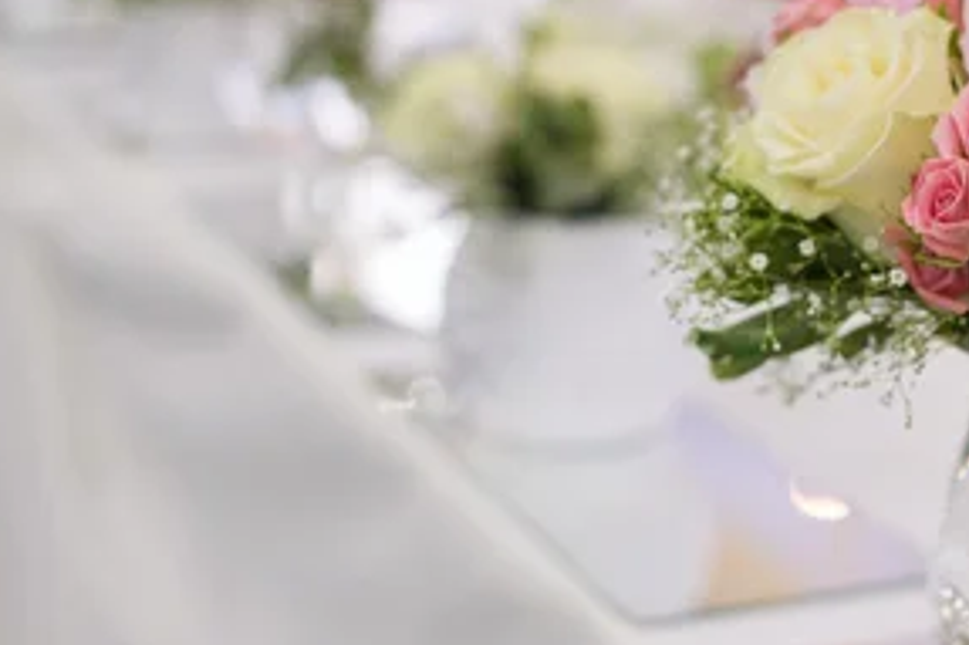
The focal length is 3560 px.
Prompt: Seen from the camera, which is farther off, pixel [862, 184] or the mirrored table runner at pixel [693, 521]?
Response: The mirrored table runner at pixel [693, 521]

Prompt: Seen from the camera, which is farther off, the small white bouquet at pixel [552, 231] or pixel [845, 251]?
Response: The small white bouquet at pixel [552, 231]

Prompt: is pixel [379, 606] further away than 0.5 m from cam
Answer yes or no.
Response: Yes

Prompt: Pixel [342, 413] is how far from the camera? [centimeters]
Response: Around 130.4 cm

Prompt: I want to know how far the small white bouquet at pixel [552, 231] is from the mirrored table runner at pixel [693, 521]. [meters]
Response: Around 0.117 m

